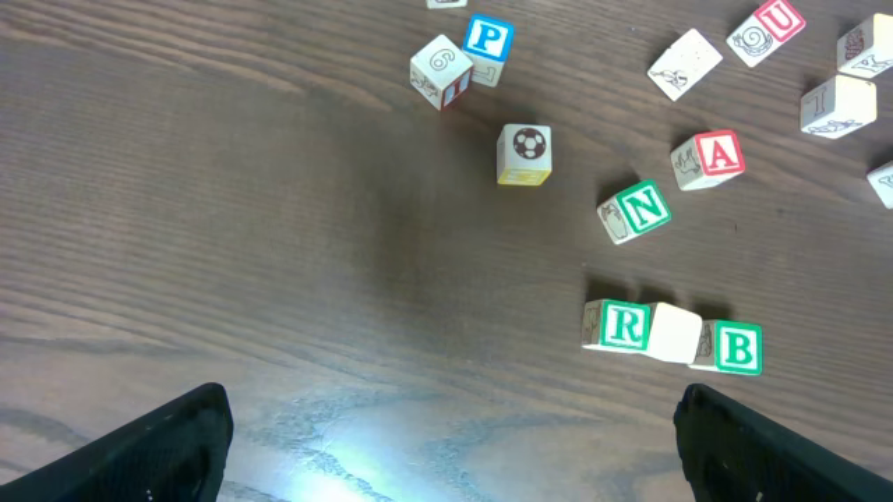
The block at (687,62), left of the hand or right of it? right
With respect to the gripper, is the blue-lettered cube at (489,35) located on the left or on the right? right
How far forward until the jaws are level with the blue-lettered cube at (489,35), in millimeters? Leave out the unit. 259
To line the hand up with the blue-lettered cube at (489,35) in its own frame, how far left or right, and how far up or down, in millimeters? 26 right; 69 up
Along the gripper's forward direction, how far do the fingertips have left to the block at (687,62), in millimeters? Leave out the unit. 263
